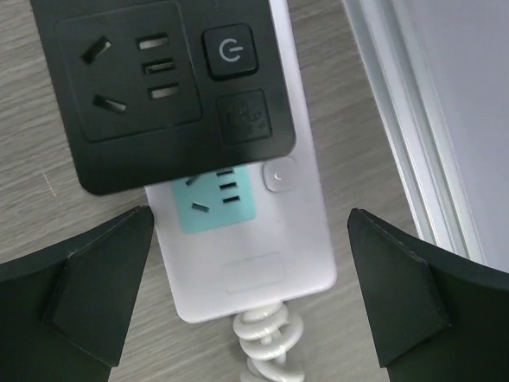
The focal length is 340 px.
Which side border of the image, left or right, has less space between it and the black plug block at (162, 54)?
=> Left
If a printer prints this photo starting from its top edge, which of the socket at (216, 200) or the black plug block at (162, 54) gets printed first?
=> The black plug block
